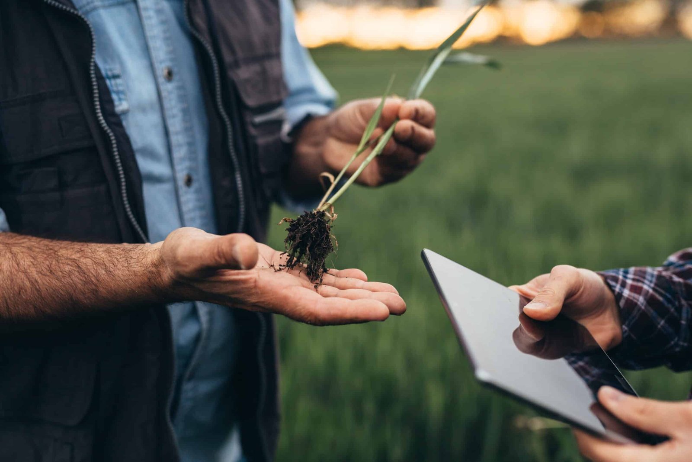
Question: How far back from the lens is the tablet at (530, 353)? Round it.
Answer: Roughly 0.46 m from the viewpoint.

